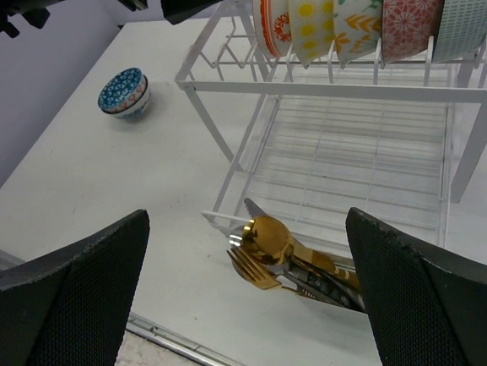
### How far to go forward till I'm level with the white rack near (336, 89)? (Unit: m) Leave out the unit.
0.152

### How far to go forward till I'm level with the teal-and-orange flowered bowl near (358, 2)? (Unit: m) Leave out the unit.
0.156

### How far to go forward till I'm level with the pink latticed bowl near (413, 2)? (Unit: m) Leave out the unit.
0.144

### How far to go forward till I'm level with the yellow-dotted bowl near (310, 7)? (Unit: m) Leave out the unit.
0.168

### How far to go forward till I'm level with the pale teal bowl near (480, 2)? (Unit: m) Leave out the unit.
0.136

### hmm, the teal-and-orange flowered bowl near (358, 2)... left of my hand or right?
right

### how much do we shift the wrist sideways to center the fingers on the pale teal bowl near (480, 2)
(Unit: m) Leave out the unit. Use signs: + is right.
0.149

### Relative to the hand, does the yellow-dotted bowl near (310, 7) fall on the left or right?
right

